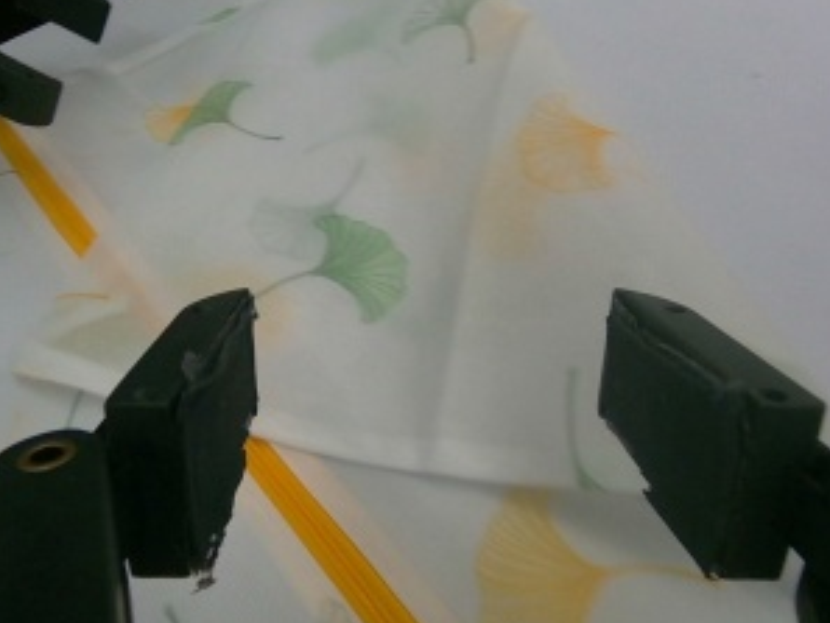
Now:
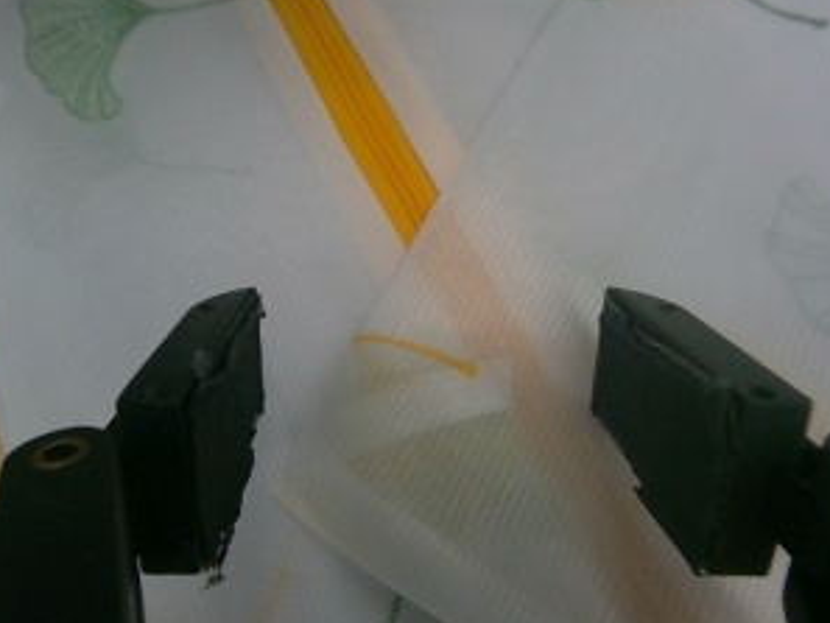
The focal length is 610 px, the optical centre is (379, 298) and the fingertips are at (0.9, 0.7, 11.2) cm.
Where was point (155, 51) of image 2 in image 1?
out of view
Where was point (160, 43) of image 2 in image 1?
out of view
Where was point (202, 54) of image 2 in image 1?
out of view
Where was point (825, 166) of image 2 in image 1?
[277, 191]
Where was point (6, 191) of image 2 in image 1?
out of view
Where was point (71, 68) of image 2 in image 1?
out of view
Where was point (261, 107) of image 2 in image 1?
[11, 220]
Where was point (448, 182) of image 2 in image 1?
[102, 230]
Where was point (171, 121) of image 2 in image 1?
out of view
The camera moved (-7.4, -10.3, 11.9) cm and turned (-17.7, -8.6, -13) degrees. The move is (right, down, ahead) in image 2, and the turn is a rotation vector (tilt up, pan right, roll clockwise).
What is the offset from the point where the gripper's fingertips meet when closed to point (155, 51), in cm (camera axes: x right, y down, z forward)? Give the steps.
Same point in image 1: out of view, so can't triangulate
Estimated depth ≈ 14.6 cm
Right of the camera = (x - centre x) * depth / focal length = (155 - 379) * 14.6 / 610 = -5.4 cm
Down from the camera = (y - centre y) * depth / focal length = (51 - 298) * 14.6 / 610 = -5.9 cm
Offset = (right, down, depth) - fingertips = (-5.4, -5.9, 14.6) - (0.9, 0.7, 11.2) = (-6.3, -6.6, 3.4) cm
If I closed now, would that point be between the fingertips? no
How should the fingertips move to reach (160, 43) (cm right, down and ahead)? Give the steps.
Same point in image 1: out of view, so can't triangulate
Estimated depth ≈ 14.7 cm
Right of the camera = (x - centre x) * depth / focal length = (160 - 379) * 14.7 / 610 = -5.3 cm
Down from the camera = (y - centre y) * depth / focal length = (43 - 298) * 14.7 / 610 = -6.1 cm
Offset = (right, down, depth) - fingertips = (-5.3, -6.1, 14.7) - (0.9, 0.7, 11.2) = (-6.2, -6.8, 3.5) cm
If I closed now, would that point be between the fingertips? no
